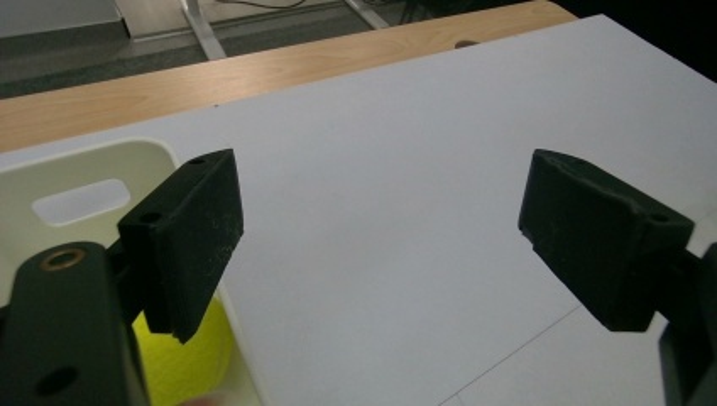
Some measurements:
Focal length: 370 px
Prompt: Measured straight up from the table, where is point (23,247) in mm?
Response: 47

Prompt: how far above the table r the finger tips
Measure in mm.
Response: 150

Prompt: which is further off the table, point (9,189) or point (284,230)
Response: point (9,189)

